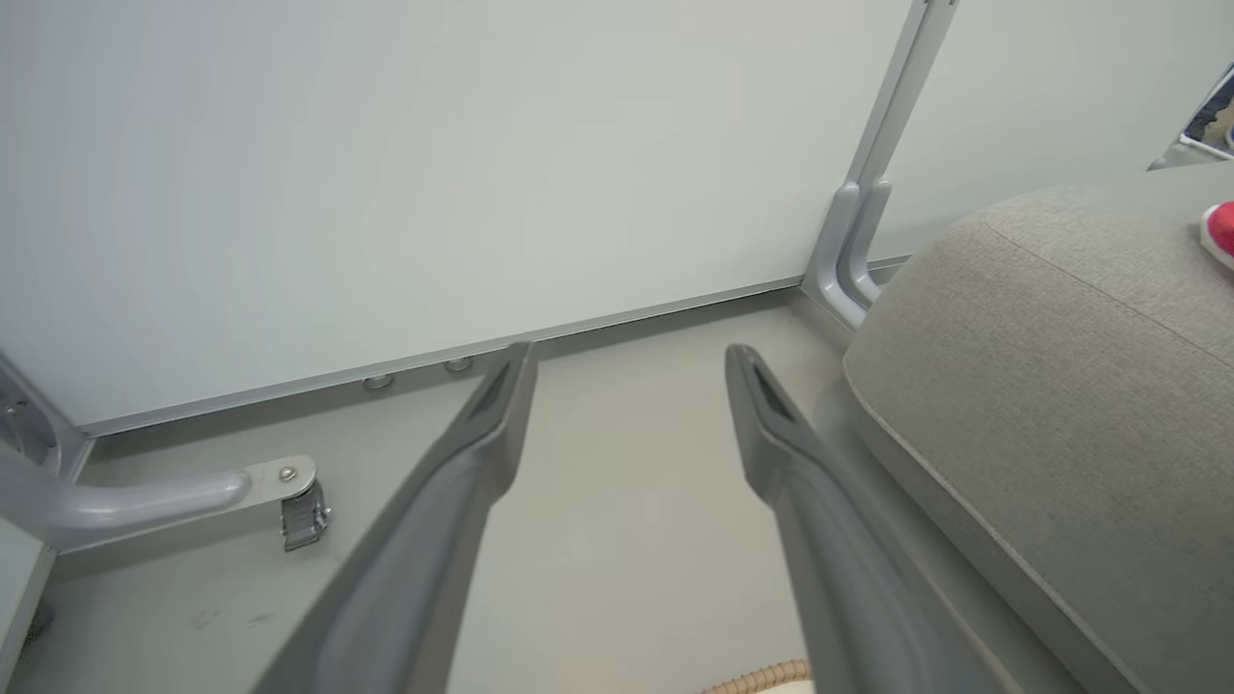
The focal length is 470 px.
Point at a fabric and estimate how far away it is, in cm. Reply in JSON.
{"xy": [1038, 360], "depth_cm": 34.8}
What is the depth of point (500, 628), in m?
0.417
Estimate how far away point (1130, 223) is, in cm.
36.3
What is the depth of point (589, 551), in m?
0.476
